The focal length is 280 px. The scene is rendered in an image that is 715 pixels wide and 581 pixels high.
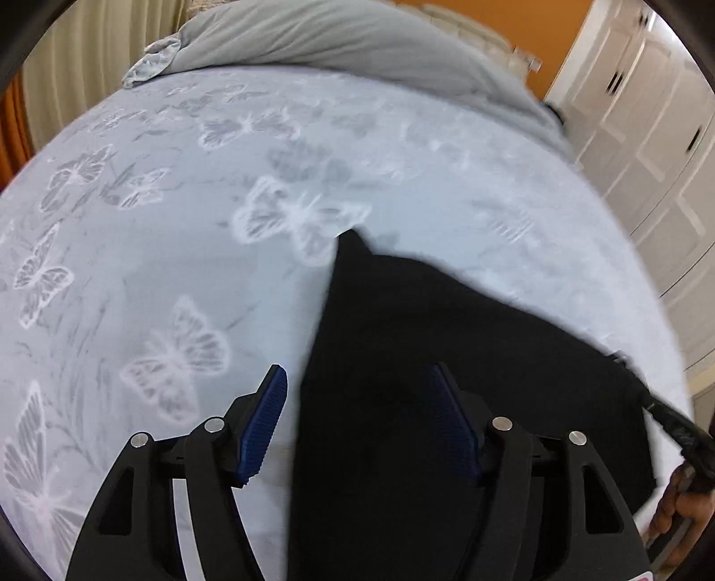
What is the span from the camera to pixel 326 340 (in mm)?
166

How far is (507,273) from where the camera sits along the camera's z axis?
0.247m

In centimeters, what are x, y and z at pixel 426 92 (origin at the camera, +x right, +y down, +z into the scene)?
(20.5, -63.0, 64.5)

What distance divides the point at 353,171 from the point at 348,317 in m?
0.179

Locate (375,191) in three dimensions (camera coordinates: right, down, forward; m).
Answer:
(0.016, -0.110, 0.264)

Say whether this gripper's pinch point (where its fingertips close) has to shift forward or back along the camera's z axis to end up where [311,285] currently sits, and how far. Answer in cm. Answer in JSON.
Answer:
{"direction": "forward", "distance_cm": 5.6}

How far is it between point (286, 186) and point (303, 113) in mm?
215

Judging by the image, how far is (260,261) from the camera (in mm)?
187

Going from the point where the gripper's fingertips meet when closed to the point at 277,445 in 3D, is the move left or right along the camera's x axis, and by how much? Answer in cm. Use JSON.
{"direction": "left", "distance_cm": 4.3}

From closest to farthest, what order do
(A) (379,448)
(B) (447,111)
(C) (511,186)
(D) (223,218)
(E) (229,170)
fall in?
(A) (379,448), (D) (223,218), (E) (229,170), (C) (511,186), (B) (447,111)

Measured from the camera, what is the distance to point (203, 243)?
0.183m

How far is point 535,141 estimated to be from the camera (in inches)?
30.20

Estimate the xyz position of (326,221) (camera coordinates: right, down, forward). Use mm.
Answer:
(-27, -66, 224)

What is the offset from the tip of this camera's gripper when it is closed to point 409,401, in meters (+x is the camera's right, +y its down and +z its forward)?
(0.030, 0.024, 0.022)

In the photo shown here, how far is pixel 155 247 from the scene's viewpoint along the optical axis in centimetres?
17.0

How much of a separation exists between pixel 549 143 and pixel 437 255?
1.068 meters

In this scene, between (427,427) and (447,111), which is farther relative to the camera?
(447,111)

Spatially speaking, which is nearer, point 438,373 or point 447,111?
point 438,373

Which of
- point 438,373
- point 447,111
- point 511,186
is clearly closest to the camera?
point 438,373

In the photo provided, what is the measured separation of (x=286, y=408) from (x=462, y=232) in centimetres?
22.9

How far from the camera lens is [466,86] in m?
0.633

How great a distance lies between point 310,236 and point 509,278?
191 mm

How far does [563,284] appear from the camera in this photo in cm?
27.2

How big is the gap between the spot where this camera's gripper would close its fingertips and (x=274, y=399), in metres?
0.044

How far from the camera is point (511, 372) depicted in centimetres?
17.8

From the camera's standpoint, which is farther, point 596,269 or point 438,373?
point 596,269

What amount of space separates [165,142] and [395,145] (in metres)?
0.317
